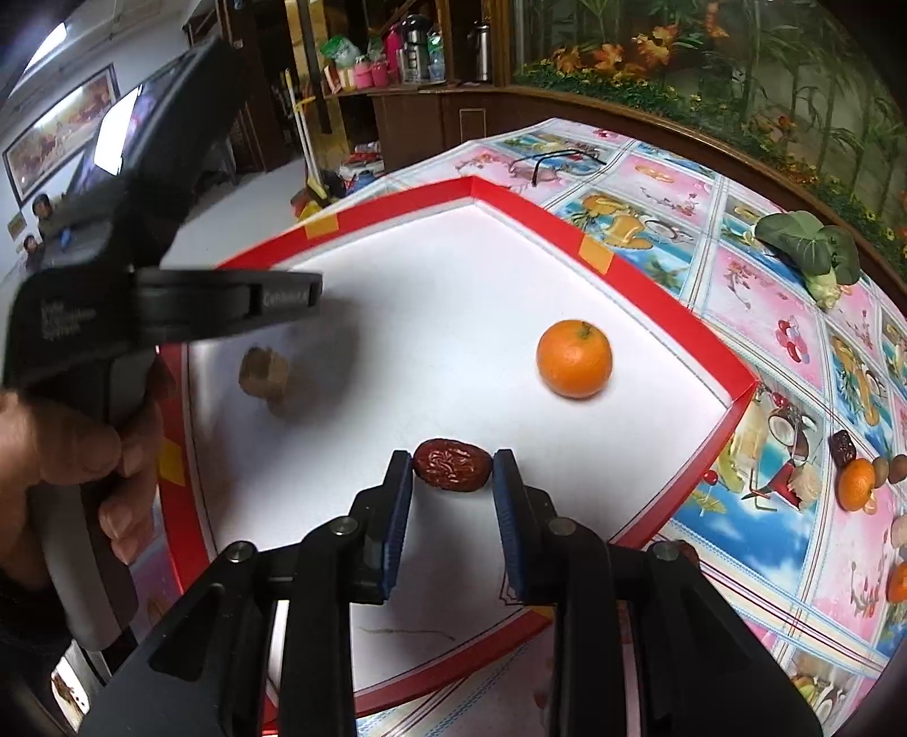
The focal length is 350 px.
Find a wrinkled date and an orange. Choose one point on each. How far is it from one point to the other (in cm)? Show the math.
Wrinkled date: at (445, 464), depth ≈ 11.5 cm
Orange: at (574, 351), depth ≈ 13.6 cm
Offset across the image ≈ 6.5 cm
Depth offset = 13.6 - 11.5 = 2.1 cm
Distance = √(offset across the image² + depth offset²) = √(6.5² + 2.1²) = 6.8 cm
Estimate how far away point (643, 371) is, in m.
0.161
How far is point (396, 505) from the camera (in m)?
0.086
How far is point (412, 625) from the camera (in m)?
0.101
